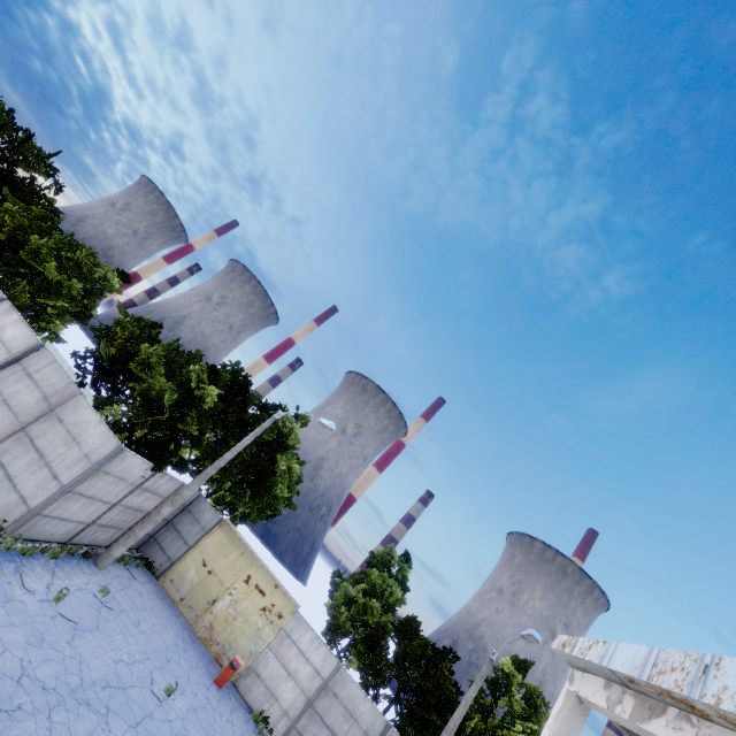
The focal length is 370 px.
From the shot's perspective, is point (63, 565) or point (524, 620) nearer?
point (63, 565)

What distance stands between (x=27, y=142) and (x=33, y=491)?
25674 millimetres

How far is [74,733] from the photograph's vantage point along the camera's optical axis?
8.02 metres

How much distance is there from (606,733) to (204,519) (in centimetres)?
11037

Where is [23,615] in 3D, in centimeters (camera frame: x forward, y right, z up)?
(924, -865, -622)

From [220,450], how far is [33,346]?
921 cm

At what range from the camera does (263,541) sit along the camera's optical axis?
2849 inches

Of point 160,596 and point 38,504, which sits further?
point 160,596

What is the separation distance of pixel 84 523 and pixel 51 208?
2245 centimetres

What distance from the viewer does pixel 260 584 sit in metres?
18.0

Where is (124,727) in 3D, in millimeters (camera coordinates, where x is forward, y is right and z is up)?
(9312, -6155, -9094)

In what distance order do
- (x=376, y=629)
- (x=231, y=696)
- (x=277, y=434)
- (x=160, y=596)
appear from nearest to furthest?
(x=231, y=696), (x=160, y=596), (x=376, y=629), (x=277, y=434)

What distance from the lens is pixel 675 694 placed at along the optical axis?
4629 millimetres

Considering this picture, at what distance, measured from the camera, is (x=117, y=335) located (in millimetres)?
16984

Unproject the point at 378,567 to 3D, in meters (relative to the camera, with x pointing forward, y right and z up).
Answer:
(31.91, 0.95, -17.30)

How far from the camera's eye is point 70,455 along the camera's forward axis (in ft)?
38.8

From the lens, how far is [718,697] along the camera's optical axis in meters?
4.17

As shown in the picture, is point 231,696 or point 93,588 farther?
point 231,696

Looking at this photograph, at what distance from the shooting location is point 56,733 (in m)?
7.68

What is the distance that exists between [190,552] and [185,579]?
1142mm

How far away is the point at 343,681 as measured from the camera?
16406 millimetres

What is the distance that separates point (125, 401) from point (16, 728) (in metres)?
12.0

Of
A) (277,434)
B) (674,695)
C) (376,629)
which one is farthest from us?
(277,434)
